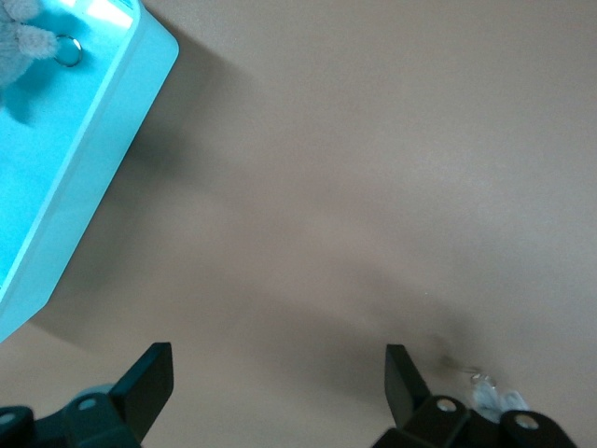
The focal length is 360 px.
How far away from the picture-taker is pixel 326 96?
0.309 meters

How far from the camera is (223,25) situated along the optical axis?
294mm

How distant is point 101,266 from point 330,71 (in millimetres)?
285

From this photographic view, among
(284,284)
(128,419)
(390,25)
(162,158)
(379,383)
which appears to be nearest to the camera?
(128,419)

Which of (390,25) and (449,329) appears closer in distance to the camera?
(390,25)

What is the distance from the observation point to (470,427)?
9.9 cm

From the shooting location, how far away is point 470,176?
326mm

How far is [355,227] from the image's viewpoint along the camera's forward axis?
0.341 meters

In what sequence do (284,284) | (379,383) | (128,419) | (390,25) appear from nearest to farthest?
(128,419) → (390,25) → (284,284) → (379,383)

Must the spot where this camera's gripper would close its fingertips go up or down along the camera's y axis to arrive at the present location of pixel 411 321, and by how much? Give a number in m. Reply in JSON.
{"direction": "down", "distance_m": 0.033}

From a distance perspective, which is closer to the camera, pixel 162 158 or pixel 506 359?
pixel 162 158

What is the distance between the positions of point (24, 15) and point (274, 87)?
0.625ft

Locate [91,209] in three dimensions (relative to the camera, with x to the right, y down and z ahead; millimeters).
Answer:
(-188, -17, 322)

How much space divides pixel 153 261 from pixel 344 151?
21.2cm

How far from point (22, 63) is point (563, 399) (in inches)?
24.01

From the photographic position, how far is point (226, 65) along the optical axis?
0.302 meters

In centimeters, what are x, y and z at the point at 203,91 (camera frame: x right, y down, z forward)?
(-8.4, -11.7, 30.8)

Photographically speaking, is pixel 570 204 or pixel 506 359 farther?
pixel 506 359

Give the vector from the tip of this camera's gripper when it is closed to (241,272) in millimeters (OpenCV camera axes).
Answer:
(-49, -19, 191)

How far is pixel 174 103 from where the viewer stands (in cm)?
31.2

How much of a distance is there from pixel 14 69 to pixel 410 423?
36.0cm

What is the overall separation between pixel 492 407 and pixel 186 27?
1.557ft

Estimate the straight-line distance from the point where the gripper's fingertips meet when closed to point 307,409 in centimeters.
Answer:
27.5

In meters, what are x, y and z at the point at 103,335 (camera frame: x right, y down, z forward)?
(-0.209, 0.113, 0.377)

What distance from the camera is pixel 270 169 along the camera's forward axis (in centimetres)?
32.7

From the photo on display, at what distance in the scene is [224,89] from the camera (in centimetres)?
30.8

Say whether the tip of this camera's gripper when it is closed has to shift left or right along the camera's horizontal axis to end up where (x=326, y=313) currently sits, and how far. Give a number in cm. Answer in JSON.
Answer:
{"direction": "right", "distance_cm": 3.5}
